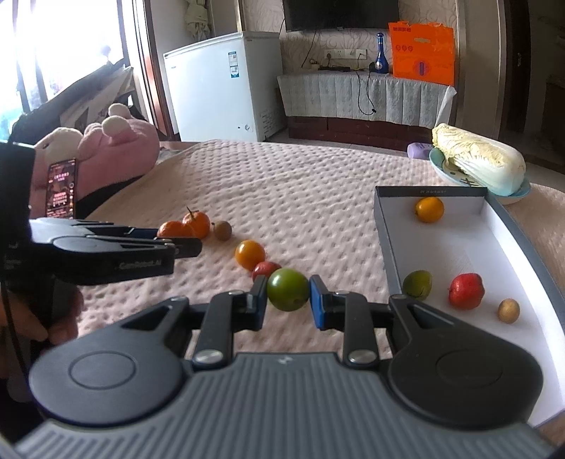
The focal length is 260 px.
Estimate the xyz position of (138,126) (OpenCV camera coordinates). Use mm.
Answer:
(-333, -202, 496)

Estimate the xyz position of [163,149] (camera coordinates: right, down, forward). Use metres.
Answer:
(-0.350, -0.190, 0.668)

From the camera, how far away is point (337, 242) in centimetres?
30.0

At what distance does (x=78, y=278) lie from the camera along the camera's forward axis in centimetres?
10.8

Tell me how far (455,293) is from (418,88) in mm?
1560

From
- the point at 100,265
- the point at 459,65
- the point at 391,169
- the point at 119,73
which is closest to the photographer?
the point at 100,265

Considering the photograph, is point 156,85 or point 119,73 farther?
point 156,85

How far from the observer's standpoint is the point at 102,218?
1.295 ft

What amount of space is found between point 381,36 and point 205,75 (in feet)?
4.310

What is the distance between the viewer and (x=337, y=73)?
1564 mm

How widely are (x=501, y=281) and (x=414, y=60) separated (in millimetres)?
1553

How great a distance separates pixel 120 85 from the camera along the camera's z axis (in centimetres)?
101.2

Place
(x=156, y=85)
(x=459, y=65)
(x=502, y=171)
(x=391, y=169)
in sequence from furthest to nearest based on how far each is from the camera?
(x=156, y=85) > (x=459, y=65) > (x=391, y=169) > (x=502, y=171)

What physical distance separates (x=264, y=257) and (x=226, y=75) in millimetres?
1750

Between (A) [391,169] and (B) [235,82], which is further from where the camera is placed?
(B) [235,82]

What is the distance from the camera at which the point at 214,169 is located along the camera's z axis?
50.2cm

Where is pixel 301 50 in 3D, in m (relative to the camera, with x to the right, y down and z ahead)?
(0.117, -1.395, 1.882)

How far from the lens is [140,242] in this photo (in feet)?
0.532

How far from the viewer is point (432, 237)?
0.281m

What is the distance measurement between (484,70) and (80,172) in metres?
2.273

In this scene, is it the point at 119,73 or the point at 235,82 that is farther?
the point at 235,82

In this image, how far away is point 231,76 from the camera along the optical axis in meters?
1.615
